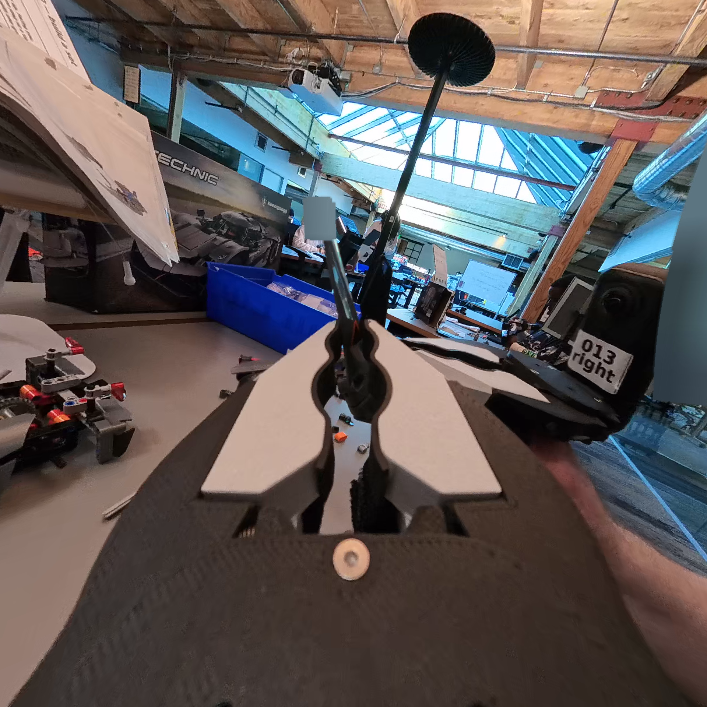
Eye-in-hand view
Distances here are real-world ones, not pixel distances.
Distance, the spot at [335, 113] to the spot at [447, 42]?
3.71 meters
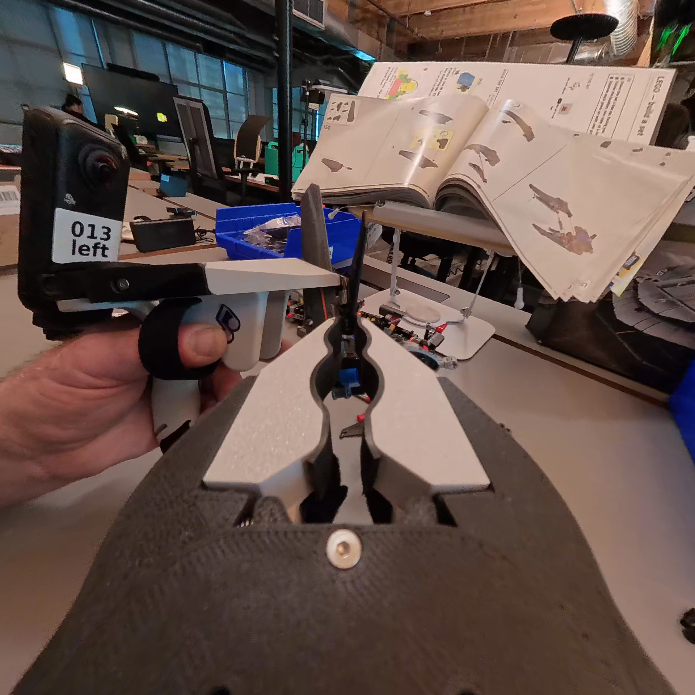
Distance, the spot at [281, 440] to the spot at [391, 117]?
0.55 meters
